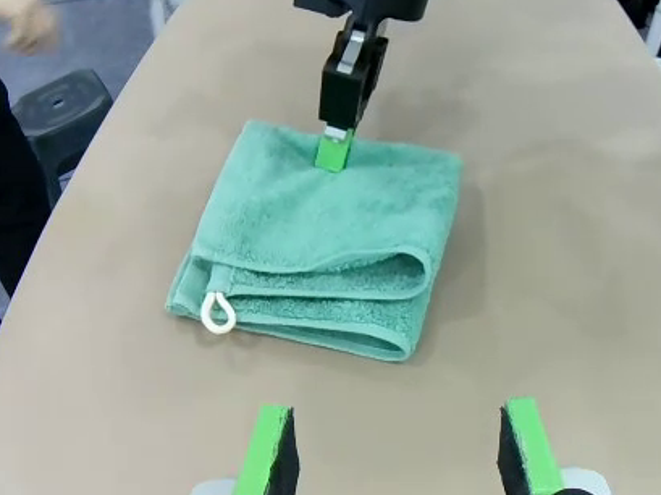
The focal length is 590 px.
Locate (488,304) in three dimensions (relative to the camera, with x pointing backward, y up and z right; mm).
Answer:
(-385, -39, 107)

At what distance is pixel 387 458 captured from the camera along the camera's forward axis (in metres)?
0.317

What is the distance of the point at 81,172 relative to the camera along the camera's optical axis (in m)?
0.498

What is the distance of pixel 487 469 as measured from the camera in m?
0.309

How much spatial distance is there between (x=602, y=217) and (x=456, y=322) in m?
0.165

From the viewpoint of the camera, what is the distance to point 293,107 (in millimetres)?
543

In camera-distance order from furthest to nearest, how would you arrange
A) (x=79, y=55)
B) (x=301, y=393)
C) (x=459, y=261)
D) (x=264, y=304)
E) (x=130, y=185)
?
1. (x=79, y=55)
2. (x=130, y=185)
3. (x=459, y=261)
4. (x=264, y=304)
5. (x=301, y=393)

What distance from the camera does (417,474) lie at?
31.0 centimetres

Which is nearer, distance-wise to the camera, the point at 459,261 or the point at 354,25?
the point at 354,25

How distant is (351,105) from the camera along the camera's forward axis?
37.8 centimetres

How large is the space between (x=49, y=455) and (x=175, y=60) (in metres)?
0.444

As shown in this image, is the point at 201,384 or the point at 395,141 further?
the point at 395,141

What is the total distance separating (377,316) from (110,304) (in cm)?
19.0

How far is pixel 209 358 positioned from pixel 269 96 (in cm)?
28.8

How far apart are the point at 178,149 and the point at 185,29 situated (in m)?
0.241

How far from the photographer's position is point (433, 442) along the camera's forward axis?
1.058 feet

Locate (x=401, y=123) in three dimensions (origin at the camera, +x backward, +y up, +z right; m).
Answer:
(-0.520, 0.112, 0.063)

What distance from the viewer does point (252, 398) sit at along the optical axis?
13.66 inches

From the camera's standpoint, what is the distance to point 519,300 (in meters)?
0.387

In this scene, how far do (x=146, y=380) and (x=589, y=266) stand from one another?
1.053 feet

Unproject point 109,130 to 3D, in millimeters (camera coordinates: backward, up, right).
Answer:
(-538, 114, -217)

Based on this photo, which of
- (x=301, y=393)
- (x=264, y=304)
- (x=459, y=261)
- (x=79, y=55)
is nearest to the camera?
(x=301, y=393)

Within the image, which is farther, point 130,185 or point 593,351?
point 130,185
